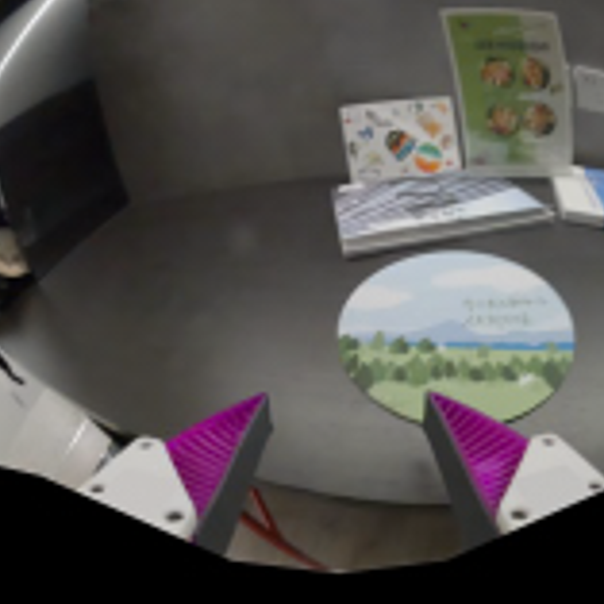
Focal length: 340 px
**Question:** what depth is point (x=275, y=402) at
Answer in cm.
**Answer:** That's 26.0 cm.

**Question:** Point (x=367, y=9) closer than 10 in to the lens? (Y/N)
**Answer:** N

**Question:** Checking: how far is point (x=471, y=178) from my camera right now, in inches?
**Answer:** Looks like 19.7 in.

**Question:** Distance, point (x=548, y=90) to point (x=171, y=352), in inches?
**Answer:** Best guess: 26.5 in.

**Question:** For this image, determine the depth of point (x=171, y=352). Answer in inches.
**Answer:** The depth is 13.2 in.

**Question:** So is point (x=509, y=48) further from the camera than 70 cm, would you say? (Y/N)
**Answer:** N

